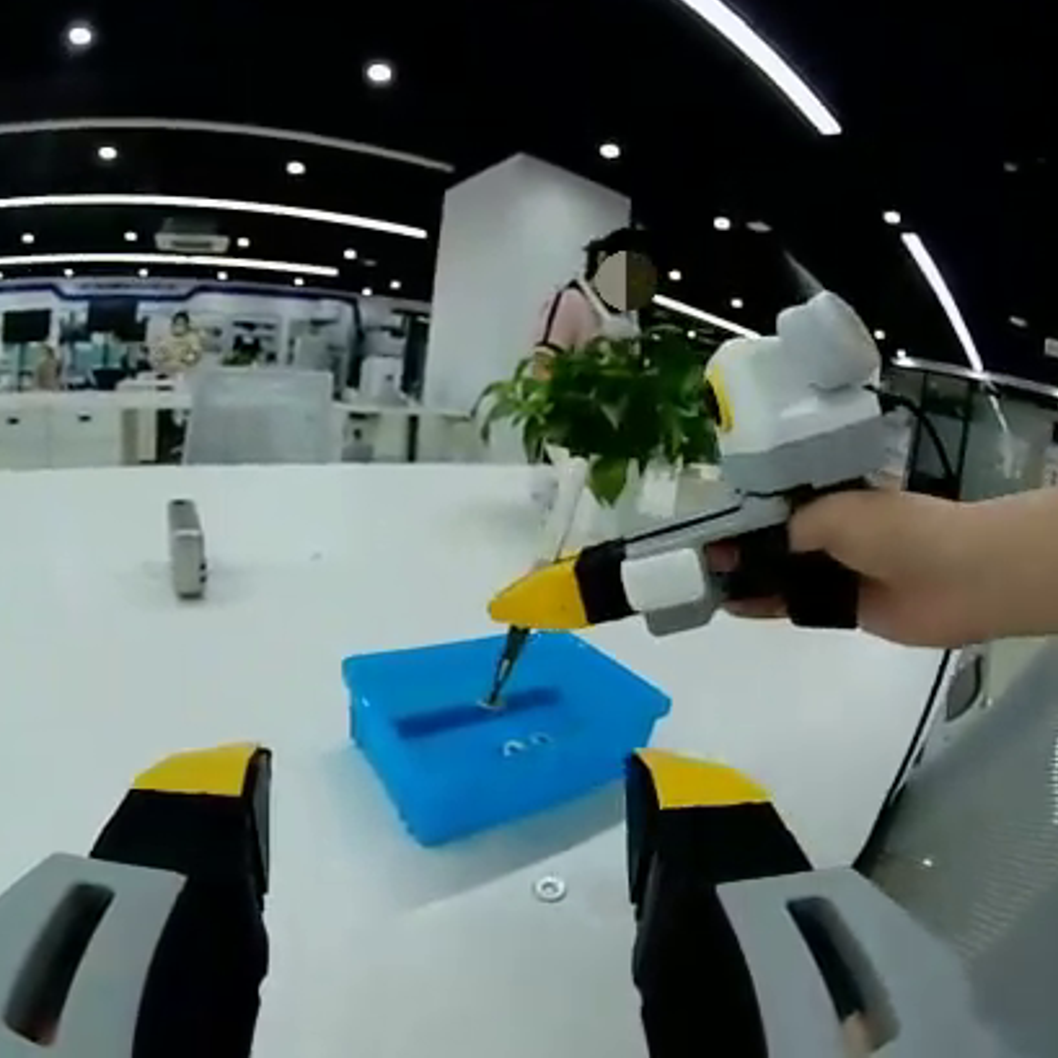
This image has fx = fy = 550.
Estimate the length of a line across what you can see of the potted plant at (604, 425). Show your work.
Real size ≈ 23.2 cm
Edges: (583, 348), (624, 498)
Size in pixels = √((624 - 583)² + (498 - 348)²) = 156 px
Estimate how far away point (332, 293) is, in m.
4.873
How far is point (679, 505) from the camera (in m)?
0.721
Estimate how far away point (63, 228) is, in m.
3.817
